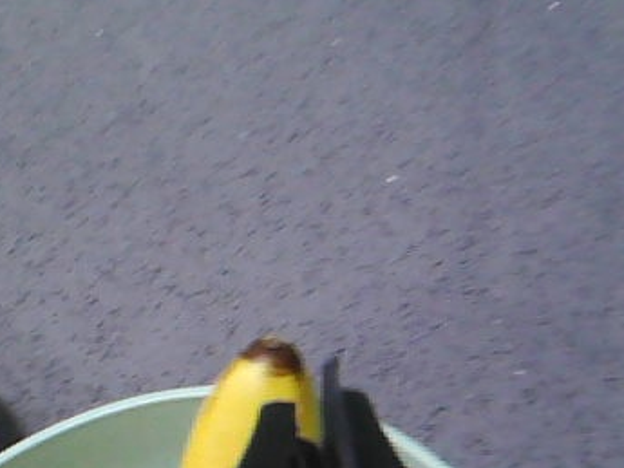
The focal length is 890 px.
Pixel x=384, y=295 sits 405 mm from the camera.
With pixel x=272, y=454 set to zero depth, pixel x=230, y=37 sits at 477 mm.
Measured in 3D, the distance from pixel x=104, y=243 to pixel x=230, y=37 is 186 mm.
From the lens, pixel x=0, y=224 is about 474 mm away.
In camera coordinates, pixel x=369, y=443 has a depth of 98 mm.
Pixel x=261, y=60 has a depth from the camera of 549 mm.
